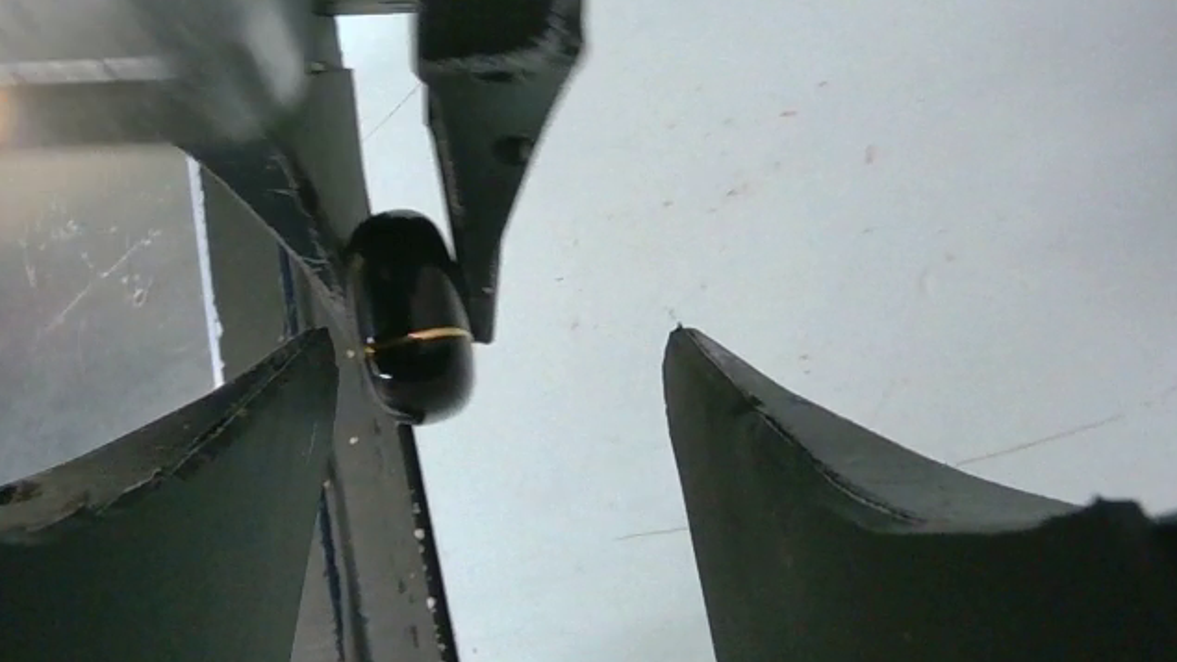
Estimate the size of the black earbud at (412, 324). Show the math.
Actual size ≈ 4.2 cm
Endpoints: (388, 213), (433, 420)
Size in the image = √((433 − 388)² + (420 − 213)²) = 212 px
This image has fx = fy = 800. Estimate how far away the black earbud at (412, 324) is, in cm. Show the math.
Distance = focal length × actual size / size in the image = 800 × 4.2 / 212 = 15.8 cm
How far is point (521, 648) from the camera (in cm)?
35.8
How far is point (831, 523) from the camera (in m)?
0.071
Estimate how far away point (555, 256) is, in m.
0.379
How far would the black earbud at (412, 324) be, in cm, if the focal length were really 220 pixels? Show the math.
Distance = focal length × actual size / size in the image = 220 × 4.2 / 212 = 4.4 cm
